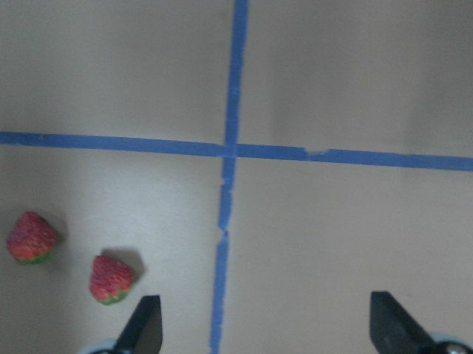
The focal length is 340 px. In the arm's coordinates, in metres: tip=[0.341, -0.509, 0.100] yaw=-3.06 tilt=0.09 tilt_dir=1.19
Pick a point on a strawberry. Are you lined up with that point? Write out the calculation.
Strawberry: pixel (32, 240)
Spot straight below the gripper: (260, 228)
Offset right in the image: about -0.164 m
Offset up in the image: about -0.001 m
Image right, in the arm's axes = (cos(yaw), sin(yaw)) = (cos(-3.06), sin(-3.06)) = (-0.997, -0.082)
Image up, in the arm's axes = (-sin(yaw), cos(yaw)) = (0.082, -0.997)
Move = offset right * image right + offset up * image up = -0.164 * (-0.997, -0.082) + (-0.001) * (0.082, -0.997) = (0.163, 0.014) m
Target = tip + move = (0.341, -0.509) + (0.163, 0.014) = (0.504, -0.495) m
Length of the move = sqrt(0.163^2 + 0.014^2) = 0.164 m
Lined up (within 0.02 m)? 0.164 >= 0.02, so no
